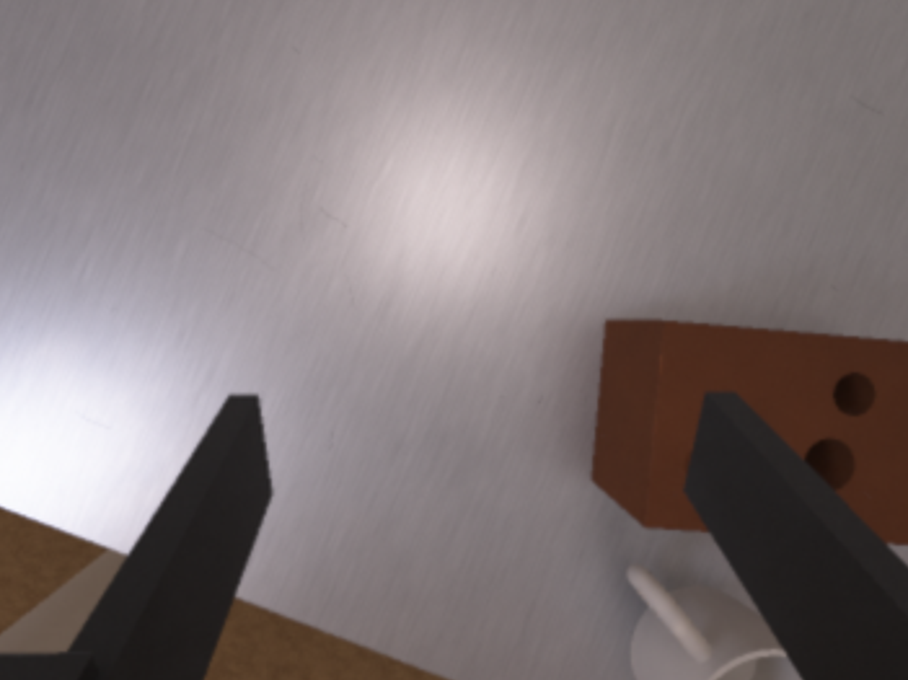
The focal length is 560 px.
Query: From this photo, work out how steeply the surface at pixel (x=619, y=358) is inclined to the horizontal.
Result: 90°
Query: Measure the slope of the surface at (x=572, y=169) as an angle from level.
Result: 0°
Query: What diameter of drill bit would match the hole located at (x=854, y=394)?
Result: 18 mm
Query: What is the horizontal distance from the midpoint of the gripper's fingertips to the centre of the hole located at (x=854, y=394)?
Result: 172 mm
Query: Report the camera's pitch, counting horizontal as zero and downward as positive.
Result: 84°
